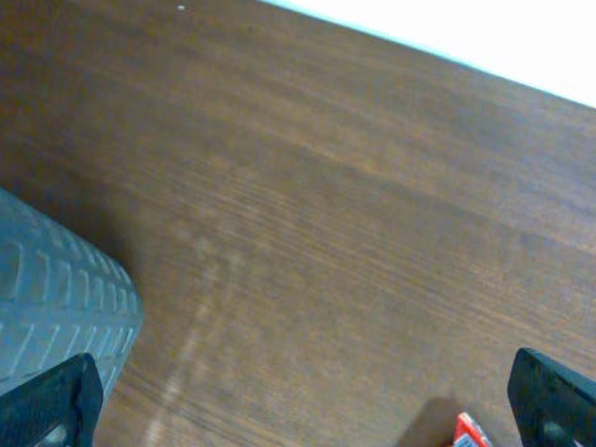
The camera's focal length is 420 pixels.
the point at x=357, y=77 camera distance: 437mm
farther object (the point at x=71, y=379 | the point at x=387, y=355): the point at x=387, y=355
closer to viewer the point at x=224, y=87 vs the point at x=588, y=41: the point at x=588, y=41
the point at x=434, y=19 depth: 405mm
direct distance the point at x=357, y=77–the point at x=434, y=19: 91mm
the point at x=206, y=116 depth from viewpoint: 436mm
